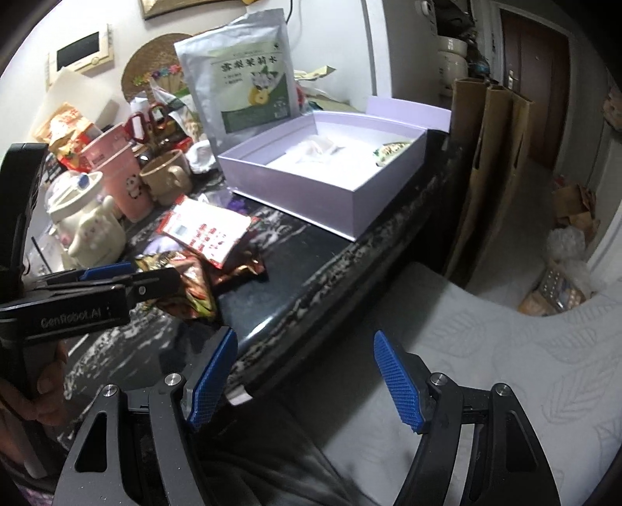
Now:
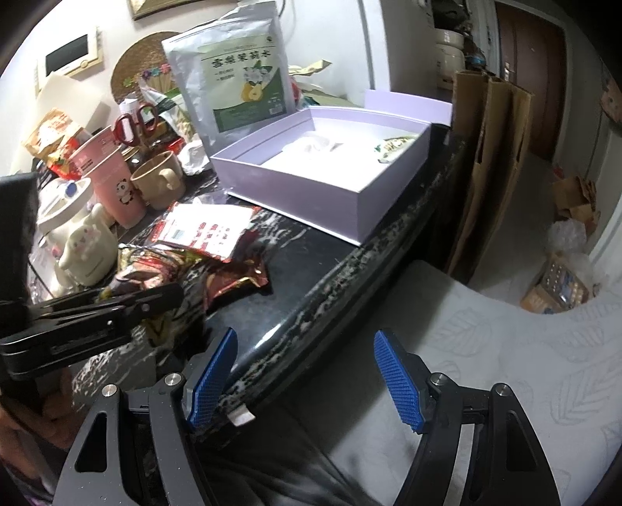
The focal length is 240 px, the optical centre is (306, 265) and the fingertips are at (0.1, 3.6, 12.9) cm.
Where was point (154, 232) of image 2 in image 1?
[161, 226]
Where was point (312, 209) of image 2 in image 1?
[312, 207]
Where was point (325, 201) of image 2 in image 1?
[323, 199]
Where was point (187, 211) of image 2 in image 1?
[195, 206]
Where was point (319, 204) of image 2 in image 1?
[318, 202]
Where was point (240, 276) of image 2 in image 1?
[239, 265]
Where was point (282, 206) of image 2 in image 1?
[284, 204]
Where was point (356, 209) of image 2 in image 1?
[352, 207]
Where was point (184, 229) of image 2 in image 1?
[187, 226]
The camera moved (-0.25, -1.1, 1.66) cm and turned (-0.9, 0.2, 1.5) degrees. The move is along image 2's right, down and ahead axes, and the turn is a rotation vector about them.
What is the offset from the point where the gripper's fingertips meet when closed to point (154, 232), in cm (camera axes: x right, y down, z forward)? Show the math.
In image 1: (161, 226)
Lens distortion: too large to triangulate
Estimated depth ≈ 23.5 cm
Right of the camera ≈ -17.4 cm
Down from the camera ≈ -3.8 cm
From the fingertips = (right, down, depth) - fingertips = (-17.4, -3.8, 23.5) - (0.1, 3.6, 12.9) = (-17.5, -7.4, 10.6) cm
Between the fingers? no
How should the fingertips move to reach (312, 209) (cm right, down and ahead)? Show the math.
In image 1: (312, 207)
Lens distortion: small
Corrected for the turn = (312, 207) rotated by (0.9, -0.2, -1.5) degrees = (310, 203)
Disparity in y = 203 - 209 = -6 px, too small to triangulate
Estimated depth ≈ 22.4 cm
Right of the camera = (x - centre x) · depth / focal length = (312 - 306) · 22.4 / 240 = 0.6 cm
Down from the camera = (y - centre y) · depth / focal length = (209 - 265) · 22.4 / 240 = -5.2 cm
From the fingertips = (right, down, depth) - fingertips = (0.6, -5.2, 22.4) - (0.1, 3.6, 12.9) = (0.5, -8.8, 9.5) cm
Between the fingers? no
